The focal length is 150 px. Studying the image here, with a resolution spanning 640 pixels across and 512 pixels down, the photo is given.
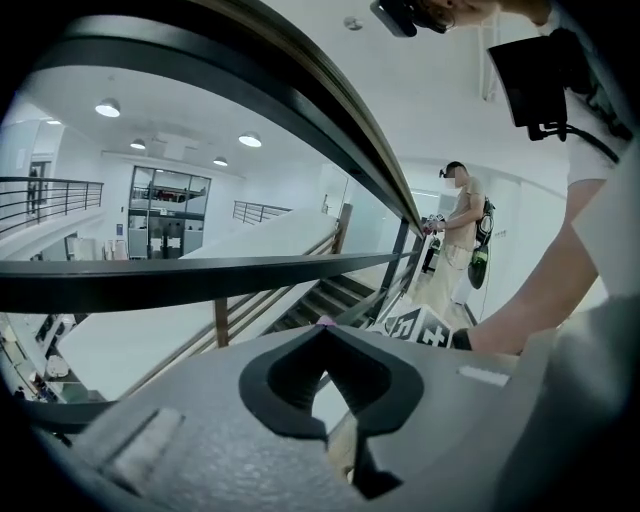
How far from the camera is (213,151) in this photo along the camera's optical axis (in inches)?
180.72

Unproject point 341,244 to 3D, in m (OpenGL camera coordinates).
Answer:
(0.365, 0.129, -2.802)

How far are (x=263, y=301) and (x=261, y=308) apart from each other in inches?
4.38

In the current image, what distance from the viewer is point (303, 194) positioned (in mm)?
3707

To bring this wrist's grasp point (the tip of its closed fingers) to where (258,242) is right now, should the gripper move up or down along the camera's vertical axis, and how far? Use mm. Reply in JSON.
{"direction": "up", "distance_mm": 158}

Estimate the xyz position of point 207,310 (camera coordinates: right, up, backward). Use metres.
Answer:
(-1.294, -0.671, -1.405)

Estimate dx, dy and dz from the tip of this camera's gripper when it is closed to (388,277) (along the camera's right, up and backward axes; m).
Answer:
(0.304, -0.070, -0.560)

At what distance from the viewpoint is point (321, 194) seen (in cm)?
350.6

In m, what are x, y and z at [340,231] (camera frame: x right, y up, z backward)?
(0.338, 0.365, -2.733)

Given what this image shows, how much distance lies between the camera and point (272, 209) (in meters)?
4.396

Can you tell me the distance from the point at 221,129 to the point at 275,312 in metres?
5.638

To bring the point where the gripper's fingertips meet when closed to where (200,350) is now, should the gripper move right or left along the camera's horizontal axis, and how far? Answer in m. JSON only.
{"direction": "left", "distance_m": 1.438}

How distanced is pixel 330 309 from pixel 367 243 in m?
2.659

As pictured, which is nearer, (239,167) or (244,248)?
(244,248)

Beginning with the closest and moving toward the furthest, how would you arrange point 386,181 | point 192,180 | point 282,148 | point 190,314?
point 386,181 < point 190,314 < point 282,148 < point 192,180

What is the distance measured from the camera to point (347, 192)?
4.479m

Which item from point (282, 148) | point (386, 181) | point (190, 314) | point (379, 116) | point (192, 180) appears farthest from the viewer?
point (192, 180)

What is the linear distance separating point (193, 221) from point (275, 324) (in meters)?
6.578

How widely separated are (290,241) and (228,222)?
6156 mm

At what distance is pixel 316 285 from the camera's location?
8.534ft

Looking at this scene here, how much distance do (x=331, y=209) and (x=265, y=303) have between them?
3.401 metres

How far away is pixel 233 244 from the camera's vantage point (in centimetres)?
149.1

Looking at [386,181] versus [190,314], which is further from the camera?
[190,314]

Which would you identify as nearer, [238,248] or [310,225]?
[238,248]

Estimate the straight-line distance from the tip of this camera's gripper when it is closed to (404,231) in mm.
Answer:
636

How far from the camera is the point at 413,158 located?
1816 mm

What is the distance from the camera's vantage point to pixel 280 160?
3.902 meters
